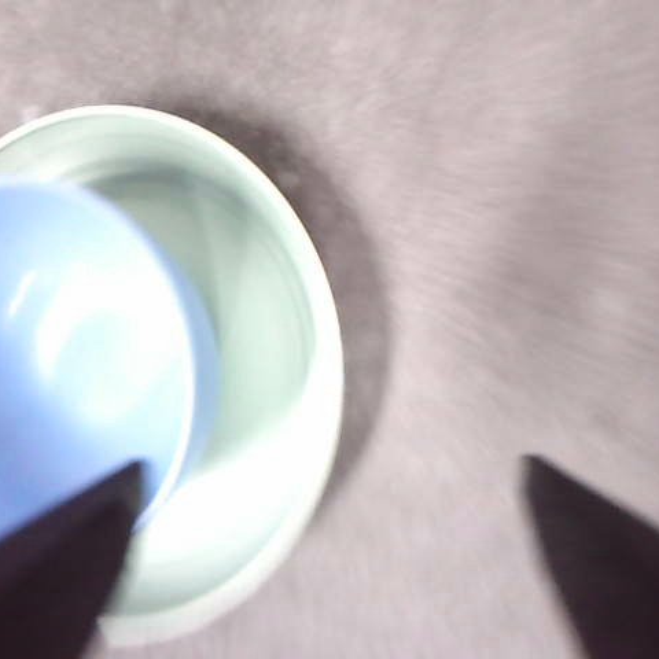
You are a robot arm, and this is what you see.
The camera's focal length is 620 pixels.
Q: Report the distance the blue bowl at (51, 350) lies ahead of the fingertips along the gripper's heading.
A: Something like 119 millimeters.
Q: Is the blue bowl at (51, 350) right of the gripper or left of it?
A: My answer: left.
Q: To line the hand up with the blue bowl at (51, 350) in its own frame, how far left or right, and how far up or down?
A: Shift 112 millimeters to the left and 24 millimeters down.
